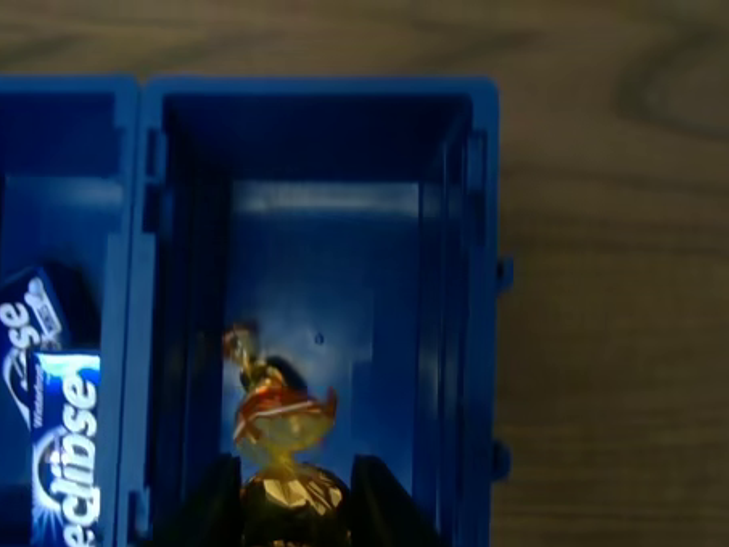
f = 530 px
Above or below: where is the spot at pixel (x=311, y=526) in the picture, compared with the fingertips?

below

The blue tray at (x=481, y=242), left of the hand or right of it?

right

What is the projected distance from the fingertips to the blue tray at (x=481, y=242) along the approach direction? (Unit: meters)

0.062 meters

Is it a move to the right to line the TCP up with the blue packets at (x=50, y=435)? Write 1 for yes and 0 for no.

0

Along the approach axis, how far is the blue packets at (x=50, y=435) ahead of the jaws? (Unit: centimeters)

6.3 centimeters

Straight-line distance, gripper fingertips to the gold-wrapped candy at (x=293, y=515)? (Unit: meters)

0.017 meters

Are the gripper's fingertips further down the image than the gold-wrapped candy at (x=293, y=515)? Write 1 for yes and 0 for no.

0

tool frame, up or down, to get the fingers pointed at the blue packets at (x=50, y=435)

down

